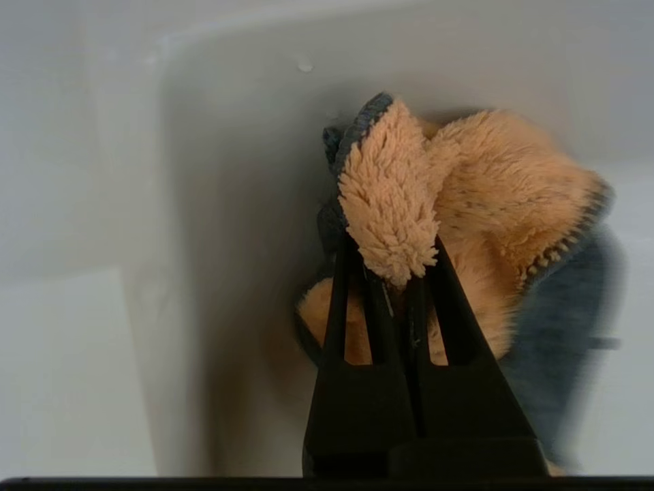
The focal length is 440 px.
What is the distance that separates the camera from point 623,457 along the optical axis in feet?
0.669

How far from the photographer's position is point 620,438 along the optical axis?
20.4 centimetres

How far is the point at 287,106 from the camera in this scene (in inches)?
6.87

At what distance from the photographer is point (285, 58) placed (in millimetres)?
176

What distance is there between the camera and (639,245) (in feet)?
0.677

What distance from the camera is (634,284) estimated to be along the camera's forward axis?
0.207m

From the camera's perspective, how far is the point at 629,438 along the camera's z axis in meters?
0.204
